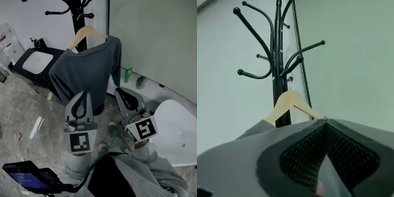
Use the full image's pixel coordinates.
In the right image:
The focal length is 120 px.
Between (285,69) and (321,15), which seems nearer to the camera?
(285,69)

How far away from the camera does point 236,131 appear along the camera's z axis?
33.97 inches

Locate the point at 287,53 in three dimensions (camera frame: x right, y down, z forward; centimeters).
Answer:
(-5.6, -27.5, 73.6)

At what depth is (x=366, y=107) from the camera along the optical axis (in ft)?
2.382

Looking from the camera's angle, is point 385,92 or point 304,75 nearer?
point 385,92

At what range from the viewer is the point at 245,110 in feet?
2.725

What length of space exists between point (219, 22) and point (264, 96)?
110.2 centimetres

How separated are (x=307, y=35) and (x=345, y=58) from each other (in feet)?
1.267

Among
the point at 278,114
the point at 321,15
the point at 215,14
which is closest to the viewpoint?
the point at 278,114

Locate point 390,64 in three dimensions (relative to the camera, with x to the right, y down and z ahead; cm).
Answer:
(65.7, -20.1, 66.4)

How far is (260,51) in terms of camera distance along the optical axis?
825mm

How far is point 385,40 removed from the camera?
0.673 meters

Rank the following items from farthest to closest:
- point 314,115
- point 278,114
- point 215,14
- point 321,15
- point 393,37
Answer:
1. point 215,14
2. point 321,15
3. point 393,37
4. point 314,115
5. point 278,114

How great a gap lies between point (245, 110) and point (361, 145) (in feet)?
2.770

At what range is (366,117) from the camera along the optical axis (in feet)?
2.375

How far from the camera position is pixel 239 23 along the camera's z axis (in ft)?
3.198

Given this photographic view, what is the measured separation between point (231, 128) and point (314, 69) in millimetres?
735

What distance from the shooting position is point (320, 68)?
0.853 meters

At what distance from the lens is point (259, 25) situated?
0.866 meters

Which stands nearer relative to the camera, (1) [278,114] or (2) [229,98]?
(1) [278,114]

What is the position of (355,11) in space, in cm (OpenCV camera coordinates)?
(49.1, -72.1, 76.2)

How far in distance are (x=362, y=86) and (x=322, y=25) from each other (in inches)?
23.78

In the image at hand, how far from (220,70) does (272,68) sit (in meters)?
0.799
